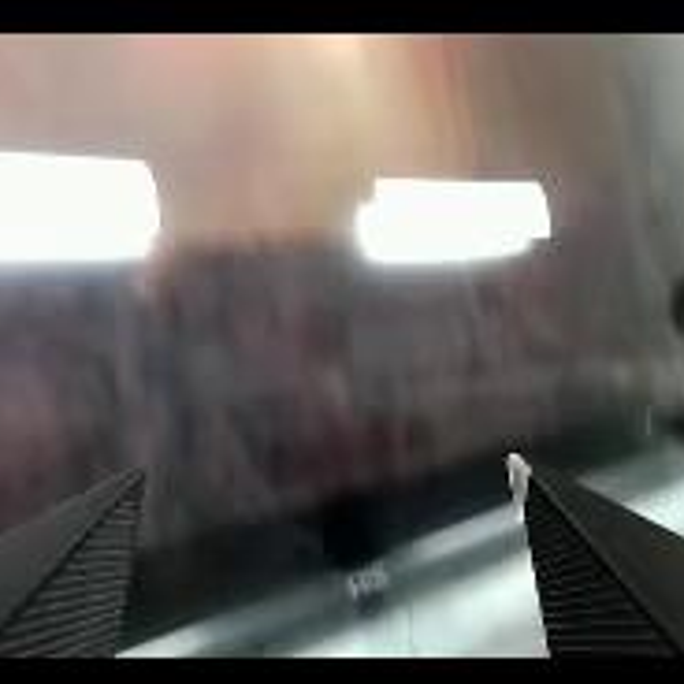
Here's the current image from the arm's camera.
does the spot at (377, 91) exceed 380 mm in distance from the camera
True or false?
true
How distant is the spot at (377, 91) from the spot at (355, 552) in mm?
258 mm
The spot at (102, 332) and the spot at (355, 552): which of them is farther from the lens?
the spot at (355, 552)
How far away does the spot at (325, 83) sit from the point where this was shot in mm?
483 mm
